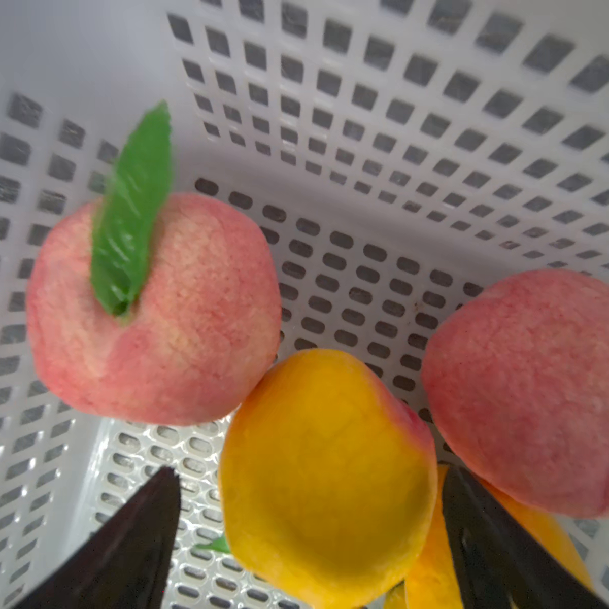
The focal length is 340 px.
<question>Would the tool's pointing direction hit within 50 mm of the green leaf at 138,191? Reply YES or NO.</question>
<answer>NO</answer>
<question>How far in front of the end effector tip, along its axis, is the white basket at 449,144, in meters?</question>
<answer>0.043 m ahead.</answer>
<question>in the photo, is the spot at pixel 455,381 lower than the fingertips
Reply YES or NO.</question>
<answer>NO.</answer>
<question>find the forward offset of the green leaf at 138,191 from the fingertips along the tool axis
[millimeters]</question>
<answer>I'd say 21 mm.</answer>
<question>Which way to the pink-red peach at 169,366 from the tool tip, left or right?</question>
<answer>Should be left.</answer>
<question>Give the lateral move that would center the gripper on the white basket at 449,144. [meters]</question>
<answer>Just about 0.040 m right.</answer>
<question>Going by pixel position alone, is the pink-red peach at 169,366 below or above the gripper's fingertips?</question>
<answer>The pink-red peach at 169,366 appears above the gripper's fingertips in the shot.</answer>
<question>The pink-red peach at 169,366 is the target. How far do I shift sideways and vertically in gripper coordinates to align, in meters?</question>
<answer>You'd move 0.036 m left and 0.035 m up.</answer>
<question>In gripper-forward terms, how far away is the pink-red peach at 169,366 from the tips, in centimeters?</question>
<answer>Roughly 0.6 cm.</answer>
